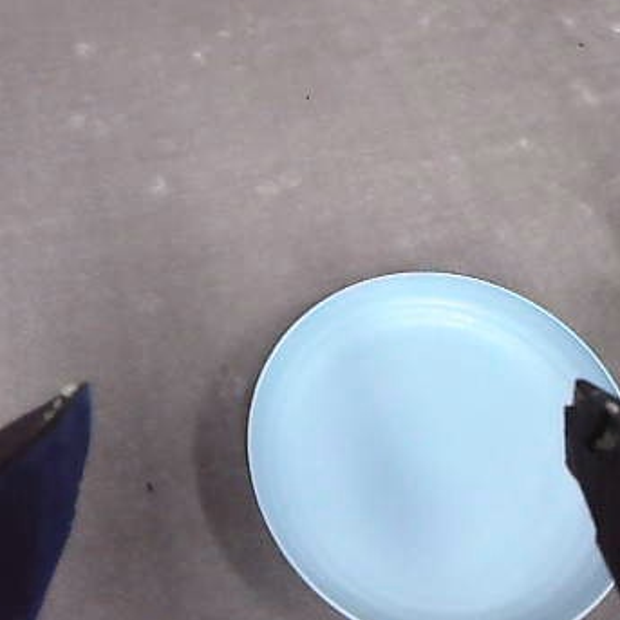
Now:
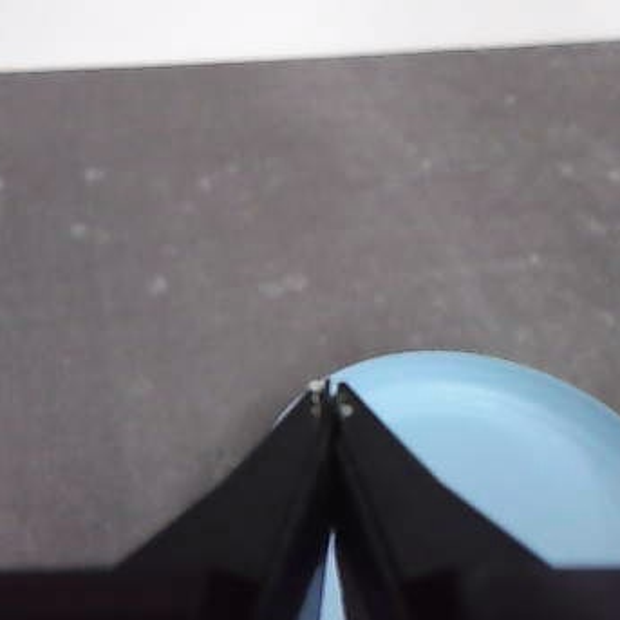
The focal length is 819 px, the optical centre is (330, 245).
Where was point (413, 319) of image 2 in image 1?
[401, 218]
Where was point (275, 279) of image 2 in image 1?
[271, 175]
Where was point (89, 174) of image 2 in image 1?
[81, 48]
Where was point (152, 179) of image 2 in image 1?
[145, 52]
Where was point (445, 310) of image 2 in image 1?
[432, 206]
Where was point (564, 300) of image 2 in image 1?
[548, 191]
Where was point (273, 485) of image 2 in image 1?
on the gripper
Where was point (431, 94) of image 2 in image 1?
out of view
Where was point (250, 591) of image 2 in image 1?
on the gripper
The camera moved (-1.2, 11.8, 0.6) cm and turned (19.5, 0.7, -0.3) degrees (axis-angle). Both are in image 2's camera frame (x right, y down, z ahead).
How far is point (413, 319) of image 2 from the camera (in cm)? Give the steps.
Match in image 1: (401, 218)
Lens distortion: small
Without the rotation = (401, 218) rotated by (-19.5, -0.7, 0.3) degrees = (393, 505)
Parallax in y = 505 - 319 = 186 px
Pixels from centre = 505 - 245 = 260 px
Depth = (focal length * move down - pixels from centre * move ahead) / parallax = (819 * 11.8 - 260 * 0.6) / 186 = (9664.2 - 156) / 186 = 9508.2 / 186 = 51.1 cm
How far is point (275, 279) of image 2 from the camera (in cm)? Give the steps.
Match in image 1: (271, 175)
Lens distortion: small
Without the rotation = (271, 175) rotated by (-19.5, -0.7, 0.3) degrees = (259, 458)
Parallax in y = 458 - 279 = 179 px
Pixels from centre = 458 - 245 = 213 px
Depth = (focal length * move down - pixels from centre * move ahead) / parallax = (819 * 11.8 - 213 * 0.6) / 179 = (9664.2 - 127.8) / 179 = 9536.4 / 179 = 53.3 cm
